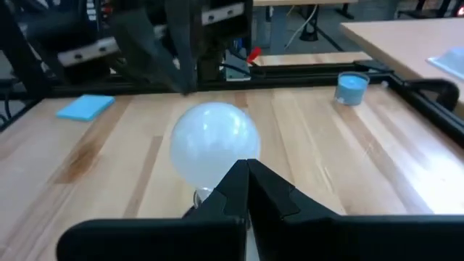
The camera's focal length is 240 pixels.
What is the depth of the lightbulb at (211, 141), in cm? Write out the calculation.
Real size ≈ 5.4 cm
Edges: (176, 169), (247, 115)
Apparent size = √((247 - 176)² + (169 - 115)²) = 89 px
Distance = focal length × real size / apparent size = 240 × 5.4 / 89 = 14.6 cm
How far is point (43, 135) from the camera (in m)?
0.390
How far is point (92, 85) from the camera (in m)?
0.498
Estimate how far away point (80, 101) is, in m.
0.464
